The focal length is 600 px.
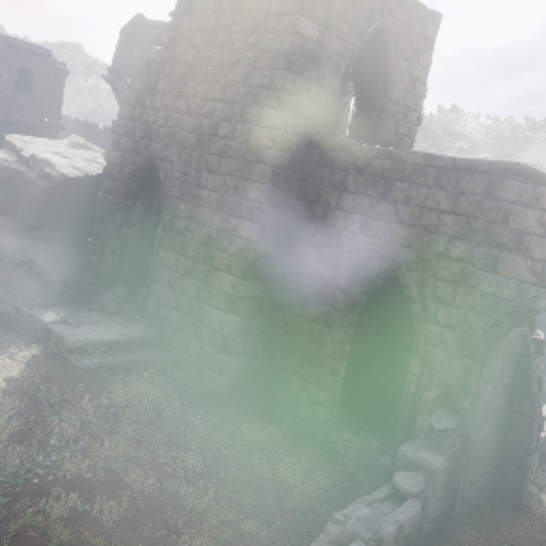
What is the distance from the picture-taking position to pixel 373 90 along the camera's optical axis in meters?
15.3

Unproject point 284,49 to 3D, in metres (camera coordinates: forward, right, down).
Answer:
(12.29, 0.25, -4.86)

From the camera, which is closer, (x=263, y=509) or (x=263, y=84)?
(x=263, y=509)

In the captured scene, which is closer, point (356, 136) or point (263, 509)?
point (263, 509)

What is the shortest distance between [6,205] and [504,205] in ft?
43.5

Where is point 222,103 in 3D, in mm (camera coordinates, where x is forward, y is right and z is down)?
(13609, -1159, -4018)

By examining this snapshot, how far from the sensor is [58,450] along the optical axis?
30.9ft

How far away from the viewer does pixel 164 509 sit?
9.25 m

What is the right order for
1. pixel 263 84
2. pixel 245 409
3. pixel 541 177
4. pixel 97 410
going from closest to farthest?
pixel 541 177, pixel 97 410, pixel 263 84, pixel 245 409

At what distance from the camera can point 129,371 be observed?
1346 centimetres

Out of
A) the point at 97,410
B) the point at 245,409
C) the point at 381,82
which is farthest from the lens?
the point at 381,82

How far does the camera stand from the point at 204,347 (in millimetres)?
13835

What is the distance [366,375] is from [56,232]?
9521 millimetres

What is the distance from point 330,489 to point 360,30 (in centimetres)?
1000

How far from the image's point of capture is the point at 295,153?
1316cm

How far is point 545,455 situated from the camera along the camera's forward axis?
18563 millimetres

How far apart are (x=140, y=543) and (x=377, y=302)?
900 centimetres

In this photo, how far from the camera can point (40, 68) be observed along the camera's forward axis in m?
24.3

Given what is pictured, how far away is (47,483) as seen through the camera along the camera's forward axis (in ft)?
29.2

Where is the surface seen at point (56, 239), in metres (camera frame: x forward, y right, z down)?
(17.14, -5.96, -1.07)

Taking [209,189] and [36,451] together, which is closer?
[36,451]

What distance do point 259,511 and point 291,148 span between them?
23.3 feet

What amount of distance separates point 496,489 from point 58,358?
32.3 feet
